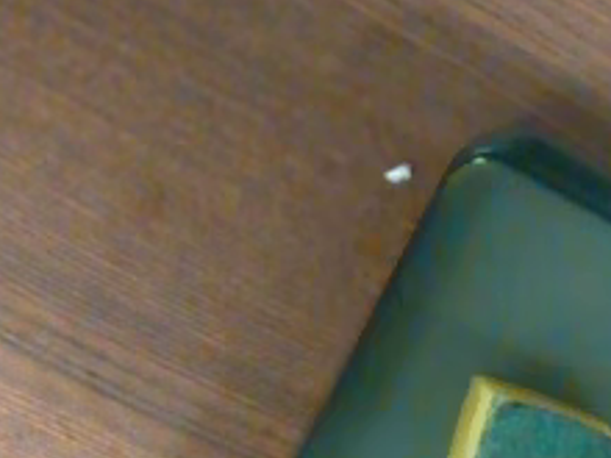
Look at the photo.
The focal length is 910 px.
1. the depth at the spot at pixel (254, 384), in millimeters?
About 340 mm
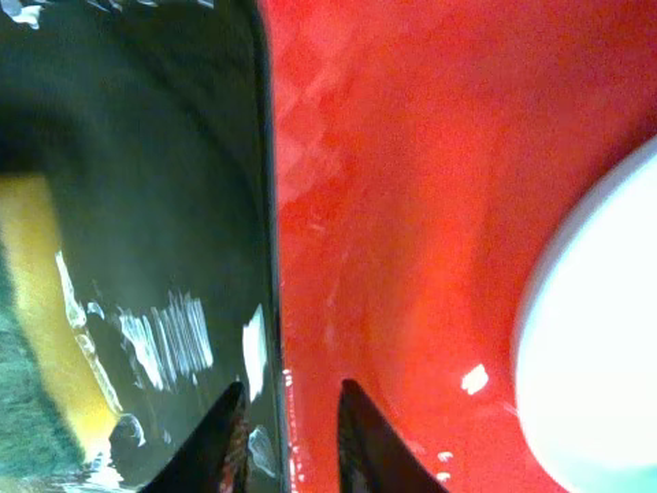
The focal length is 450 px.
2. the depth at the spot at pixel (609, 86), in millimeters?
About 154 mm
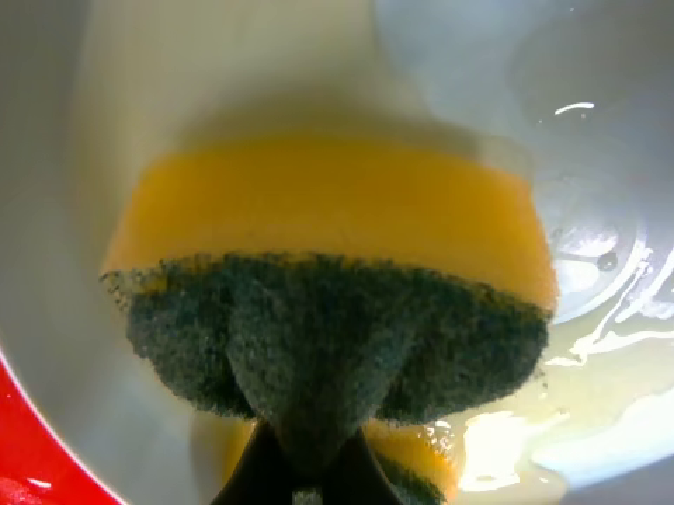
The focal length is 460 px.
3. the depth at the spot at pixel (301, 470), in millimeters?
About 67 mm
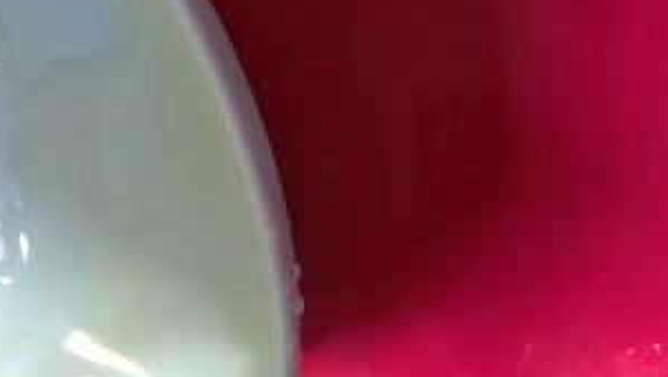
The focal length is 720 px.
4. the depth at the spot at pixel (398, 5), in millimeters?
About 93 mm
